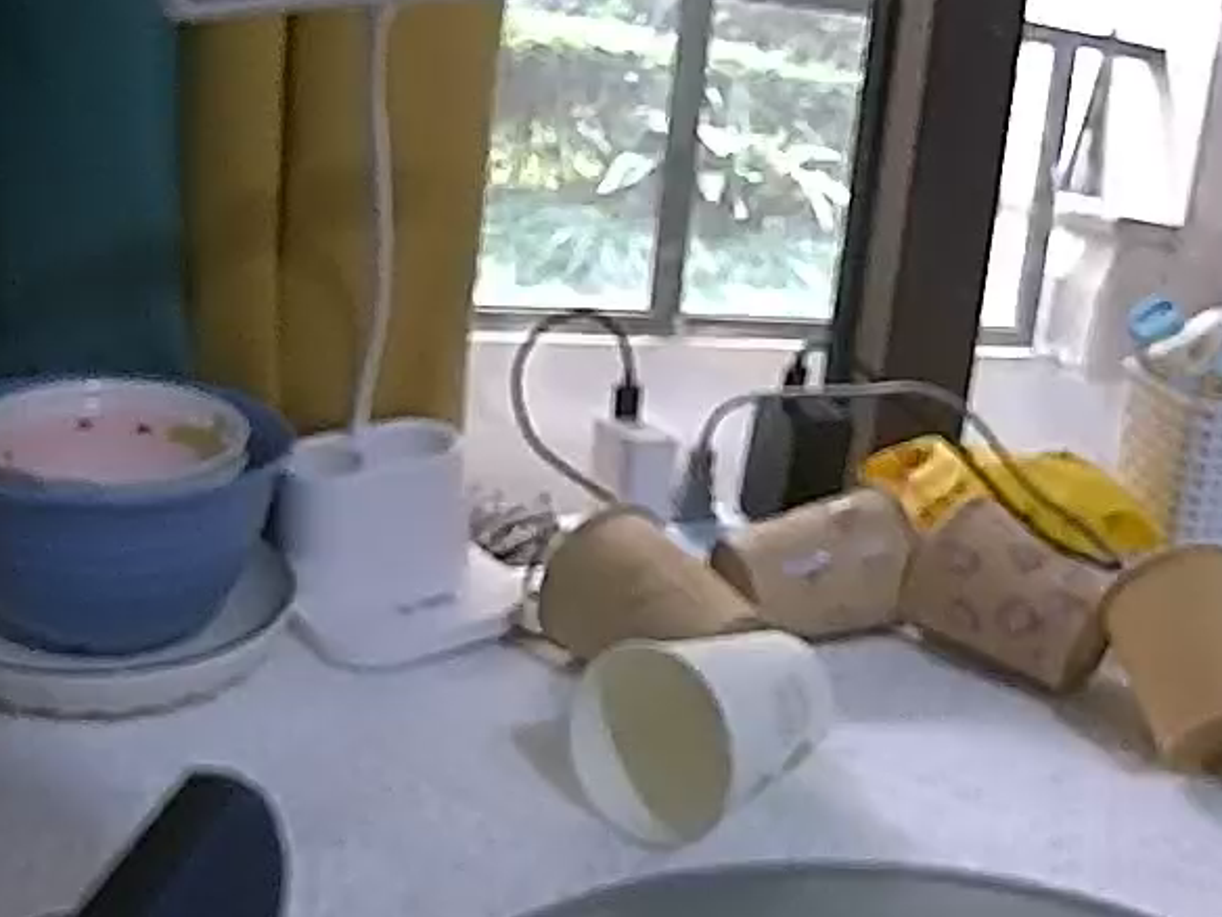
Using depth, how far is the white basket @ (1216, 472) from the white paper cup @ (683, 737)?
About 0.372 m.

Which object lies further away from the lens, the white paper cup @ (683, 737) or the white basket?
The white basket.

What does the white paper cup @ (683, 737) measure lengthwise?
About 0.093 m.

